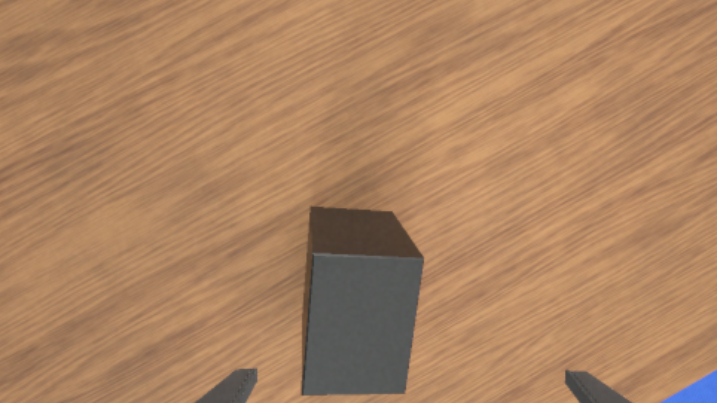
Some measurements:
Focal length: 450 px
[INFO] distance point <591, 286> to the box at <359, 302>: 19.2 cm
[INFO] closer to camera (point <607, 243> vs the box at <359, 302>): the box at <359, 302>
[INFO] camera-to-point <280, 70> distance: 24.4 cm
[INFO] viewer distance to point <72, 225>: 25.3 cm
[INFO] Distance (point <402, 167>, point <249, 128>): 8.9 cm
[INFO] depth order point <249, 128> vs point <591, 286> - farther: point <591, 286>
[INFO] point <354, 202> observed depth: 26.7 cm
